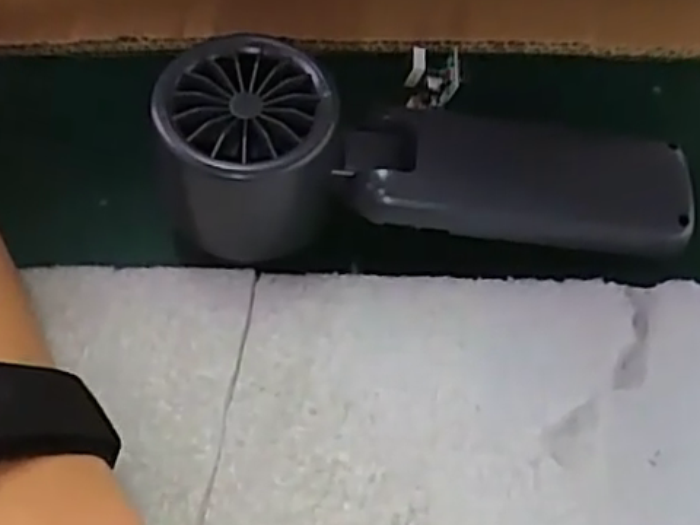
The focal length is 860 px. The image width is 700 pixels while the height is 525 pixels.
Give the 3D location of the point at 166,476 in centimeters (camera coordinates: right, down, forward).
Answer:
(-5.1, 6.0, 24.0)

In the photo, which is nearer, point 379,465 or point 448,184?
point 379,465

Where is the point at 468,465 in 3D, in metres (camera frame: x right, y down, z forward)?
(0.033, 0.056, 0.235)

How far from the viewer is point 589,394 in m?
0.242

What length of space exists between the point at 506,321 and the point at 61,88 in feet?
0.680

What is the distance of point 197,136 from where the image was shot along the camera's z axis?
0.792 feet

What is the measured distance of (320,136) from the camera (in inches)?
9.66

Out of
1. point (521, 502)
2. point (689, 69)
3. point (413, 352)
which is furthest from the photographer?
point (689, 69)

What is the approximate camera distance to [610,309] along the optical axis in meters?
0.257

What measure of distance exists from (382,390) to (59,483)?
0.094 m

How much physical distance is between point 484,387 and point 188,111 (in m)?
0.116

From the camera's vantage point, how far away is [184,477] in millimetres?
239

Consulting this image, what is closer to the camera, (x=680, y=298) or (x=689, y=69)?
(x=680, y=298)

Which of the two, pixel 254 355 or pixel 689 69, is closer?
pixel 254 355

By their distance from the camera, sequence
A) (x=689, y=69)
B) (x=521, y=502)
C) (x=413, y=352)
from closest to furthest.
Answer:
(x=521, y=502) < (x=413, y=352) < (x=689, y=69)

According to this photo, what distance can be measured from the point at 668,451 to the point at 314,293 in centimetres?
11.2

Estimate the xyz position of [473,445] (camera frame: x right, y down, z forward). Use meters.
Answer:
(0.034, 0.051, 0.237)

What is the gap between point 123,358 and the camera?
259mm

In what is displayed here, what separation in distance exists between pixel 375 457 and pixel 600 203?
10.5cm

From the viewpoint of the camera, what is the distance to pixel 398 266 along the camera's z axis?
10.50 inches

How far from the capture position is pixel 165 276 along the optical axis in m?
0.274

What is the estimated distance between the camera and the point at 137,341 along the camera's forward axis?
26.1 cm

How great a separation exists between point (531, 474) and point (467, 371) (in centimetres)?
3.4
